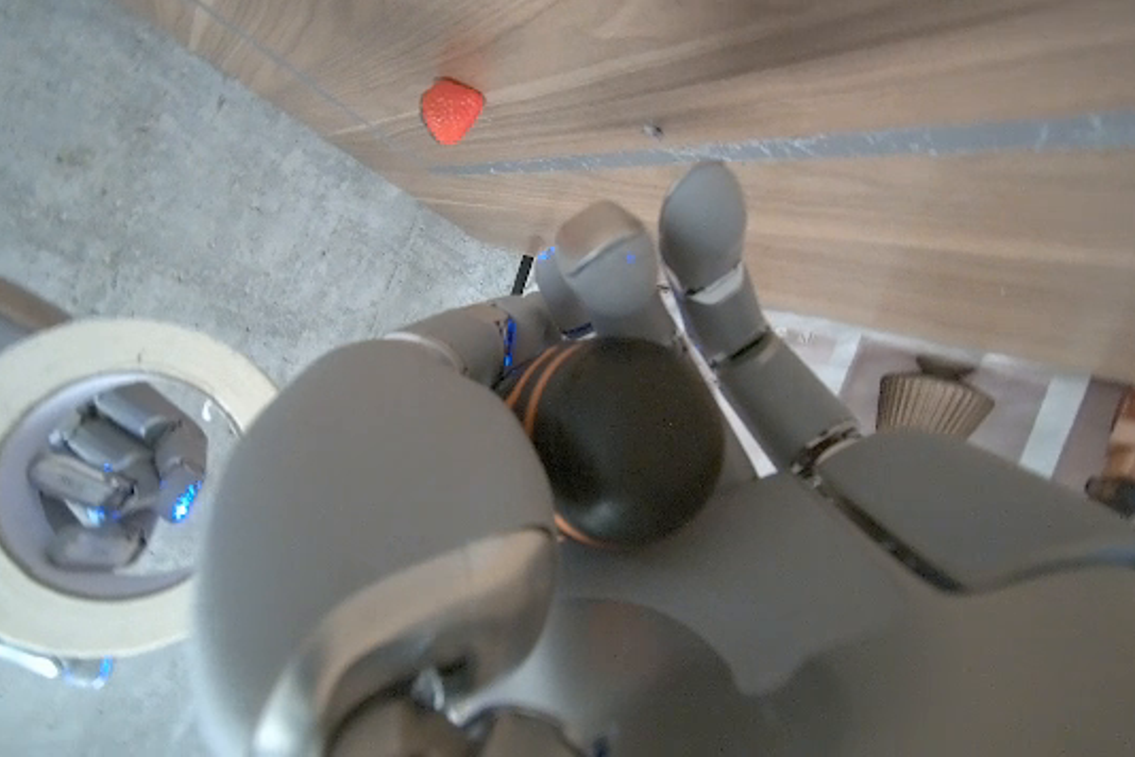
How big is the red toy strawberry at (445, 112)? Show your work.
Actual size ≈ 4.4 cm
Opposite edges: (428, 130), (470, 88)
Size in pixels = √((470 − 428)² + (130 − 88)²) = 59 px
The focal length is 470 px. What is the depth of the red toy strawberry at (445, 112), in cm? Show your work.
Distance = focal length × actual size ÷ size in pixels = 470 × 4.4 ÷ 59 = 35.1 cm
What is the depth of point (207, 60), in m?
0.635
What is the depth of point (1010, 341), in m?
0.346
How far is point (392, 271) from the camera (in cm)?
87.8
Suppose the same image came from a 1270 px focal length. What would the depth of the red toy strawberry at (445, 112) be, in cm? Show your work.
Distance = focal length × actual size ÷ size in pixels = 1270 × 4.4 ÷ 59 = 94.7 cm
